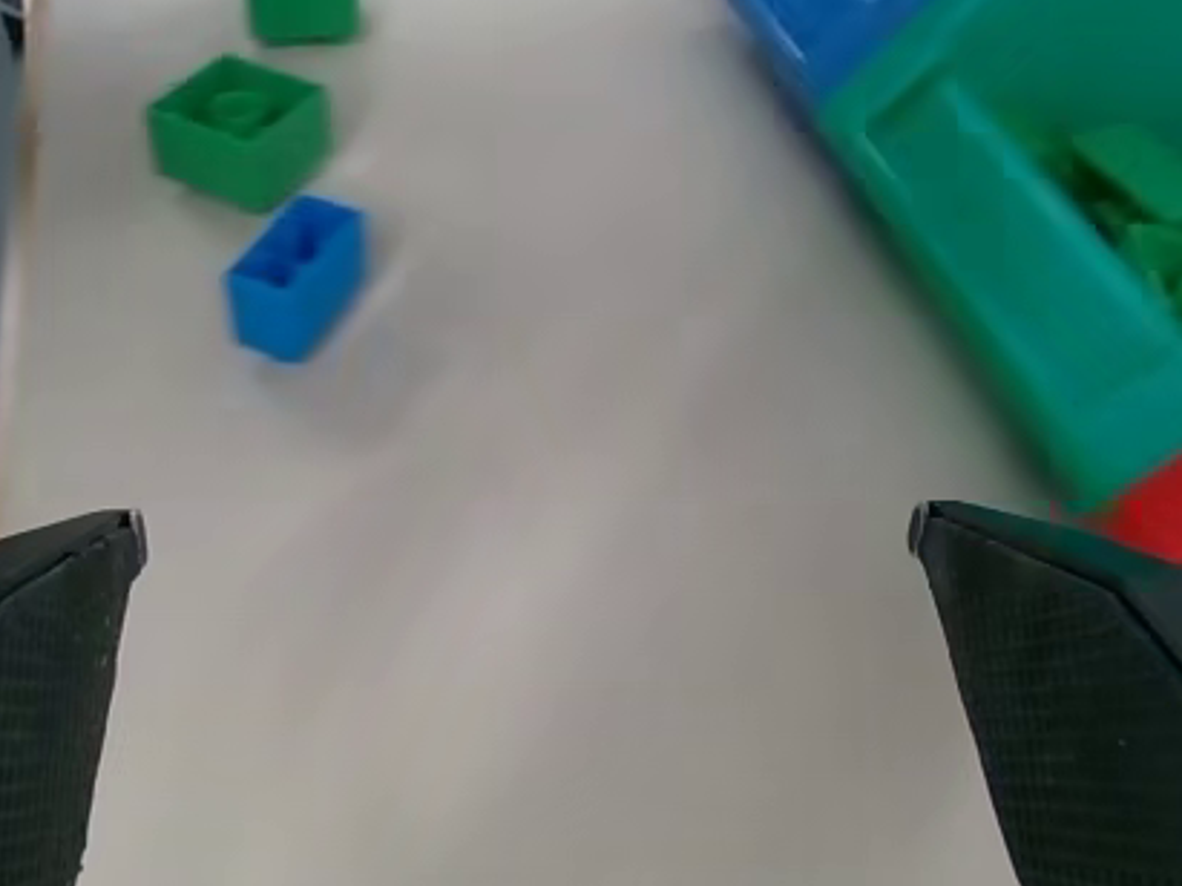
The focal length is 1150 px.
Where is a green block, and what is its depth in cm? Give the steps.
Position in the image: (245, 130)
Opposite edges: (157, 102), (322, 161)
Apparent size = √((322 − 157)² + (161 − 102)²) = 175 px
Physical size ≈ 4.2 cm
Distance from the camera = focal length × physical size ÷ apparent size = 1150 × 4.2 ÷ 175 = 27.6 cm
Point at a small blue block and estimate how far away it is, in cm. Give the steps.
Position in the image: (297, 280)
Opposite edges: (245, 344), (351, 208)
Apparent size = √((351 − 245)² + (344 − 208)²) = 172 px
Physical size ≈ 3.7 cm
Distance from the camera = focal length × physical size ÷ apparent size = 1150 × 3.7 ÷ 172 = 24.7 cm
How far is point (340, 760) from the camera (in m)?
0.188
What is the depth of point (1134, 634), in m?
0.072
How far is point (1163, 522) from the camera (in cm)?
19.0
